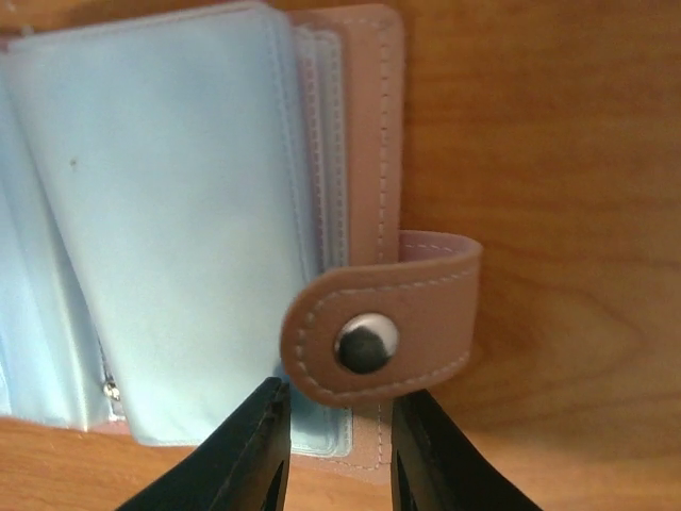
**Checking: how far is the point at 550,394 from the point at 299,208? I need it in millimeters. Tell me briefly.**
Somewhere around 66 mm.

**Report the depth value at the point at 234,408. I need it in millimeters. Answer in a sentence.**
That's 99 mm.

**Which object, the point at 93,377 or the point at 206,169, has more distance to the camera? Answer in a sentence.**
The point at 93,377 is the more distant one.

